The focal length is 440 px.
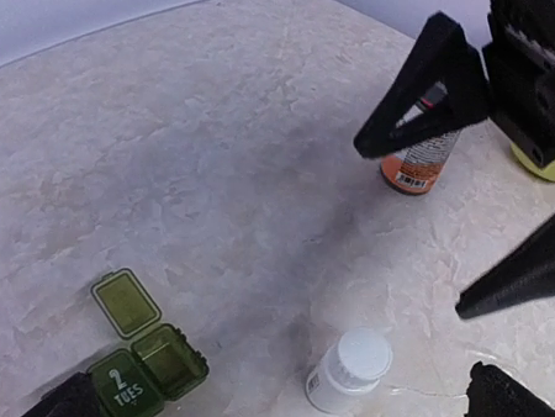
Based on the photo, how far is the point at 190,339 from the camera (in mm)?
255

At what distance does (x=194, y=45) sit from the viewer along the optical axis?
49.7cm

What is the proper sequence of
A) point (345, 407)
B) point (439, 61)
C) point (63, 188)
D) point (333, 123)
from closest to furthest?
1. point (439, 61)
2. point (345, 407)
3. point (63, 188)
4. point (333, 123)

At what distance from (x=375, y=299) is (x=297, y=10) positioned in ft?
1.627

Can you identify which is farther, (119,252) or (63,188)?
(63,188)

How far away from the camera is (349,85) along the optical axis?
486 millimetres

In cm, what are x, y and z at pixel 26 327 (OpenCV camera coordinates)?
(-15.7, 7.6, 23.6)

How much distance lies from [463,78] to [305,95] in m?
0.285

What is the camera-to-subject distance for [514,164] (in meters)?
0.439

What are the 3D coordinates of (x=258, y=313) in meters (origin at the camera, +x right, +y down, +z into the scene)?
(-0.012, 0.068, 0.275)

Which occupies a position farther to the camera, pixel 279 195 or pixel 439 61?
pixel 279 195

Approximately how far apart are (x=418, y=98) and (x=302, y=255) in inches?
6.19

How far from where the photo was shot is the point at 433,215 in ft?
1.189

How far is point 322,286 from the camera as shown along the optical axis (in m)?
0.297

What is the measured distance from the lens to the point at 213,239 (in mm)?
309

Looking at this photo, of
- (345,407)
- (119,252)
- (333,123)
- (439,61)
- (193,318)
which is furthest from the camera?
(333,123)

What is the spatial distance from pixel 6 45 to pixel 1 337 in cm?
38.1

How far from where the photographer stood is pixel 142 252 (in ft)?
0.956

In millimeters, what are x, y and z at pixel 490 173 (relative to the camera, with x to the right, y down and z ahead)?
(222, -35, 418)

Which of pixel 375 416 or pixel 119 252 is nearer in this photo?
pixel 375 416

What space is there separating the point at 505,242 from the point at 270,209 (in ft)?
0.691

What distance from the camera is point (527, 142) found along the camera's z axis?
0.603ft

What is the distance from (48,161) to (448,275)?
0.338 m
